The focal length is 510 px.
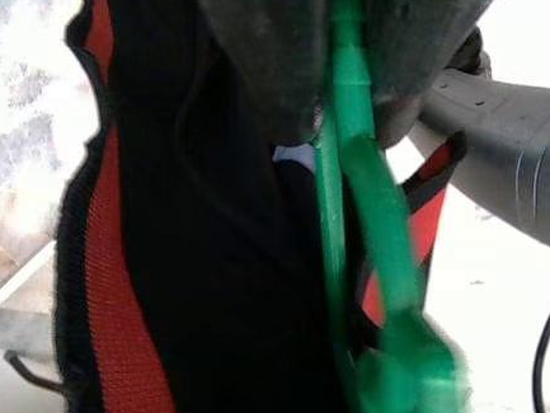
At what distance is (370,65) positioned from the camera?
68mm

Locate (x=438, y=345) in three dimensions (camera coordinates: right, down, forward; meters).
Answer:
(0.020, 0.017, 0.061)

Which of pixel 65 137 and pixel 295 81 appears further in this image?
pixel 65 137

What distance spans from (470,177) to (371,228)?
0.263m

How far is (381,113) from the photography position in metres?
0.075

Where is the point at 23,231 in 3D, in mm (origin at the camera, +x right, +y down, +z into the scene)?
(-467, 47, 956)

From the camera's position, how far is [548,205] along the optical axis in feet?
0.821

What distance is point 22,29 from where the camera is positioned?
2.462 ft

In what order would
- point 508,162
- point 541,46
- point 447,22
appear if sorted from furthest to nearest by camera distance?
1. point 541,46
2. point 508,162
3. point 447,22

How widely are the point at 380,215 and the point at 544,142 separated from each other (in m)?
0.230

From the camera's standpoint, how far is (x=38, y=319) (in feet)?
3.572

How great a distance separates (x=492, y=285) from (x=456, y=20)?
3.638 feet

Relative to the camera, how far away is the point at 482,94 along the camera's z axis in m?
0.319

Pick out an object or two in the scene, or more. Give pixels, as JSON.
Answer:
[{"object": "green hanger", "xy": [351, 136]}]

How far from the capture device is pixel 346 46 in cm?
6.6

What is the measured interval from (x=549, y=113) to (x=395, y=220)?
9.78 inches

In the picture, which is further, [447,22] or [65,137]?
[65,137]

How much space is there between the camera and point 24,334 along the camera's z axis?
1.114 m
